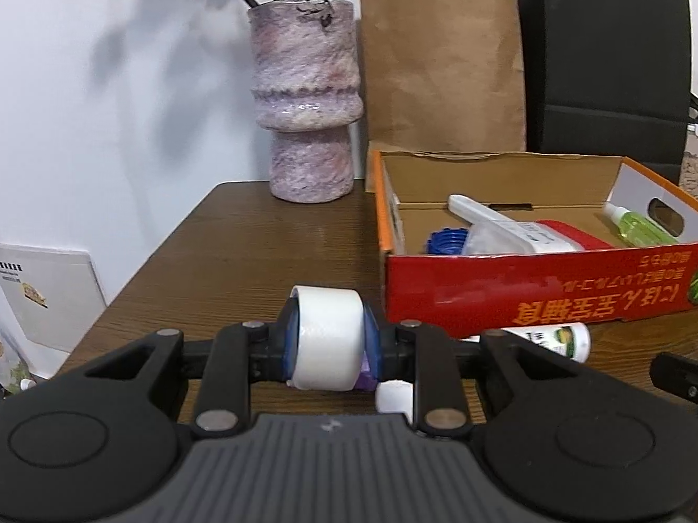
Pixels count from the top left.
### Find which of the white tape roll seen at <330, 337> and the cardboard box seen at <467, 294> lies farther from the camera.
Looks like the cardboard box.

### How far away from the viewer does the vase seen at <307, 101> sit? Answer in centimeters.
Looks like 42.1cm.

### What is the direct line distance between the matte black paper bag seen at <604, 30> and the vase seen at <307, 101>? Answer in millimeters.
About 384mm, straight-line.

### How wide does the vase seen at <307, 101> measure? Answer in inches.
4.9in or so.

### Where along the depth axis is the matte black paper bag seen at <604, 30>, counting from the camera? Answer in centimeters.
Depth: 36.0cm.

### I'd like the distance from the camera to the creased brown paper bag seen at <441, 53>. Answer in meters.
0.443m from the camera.

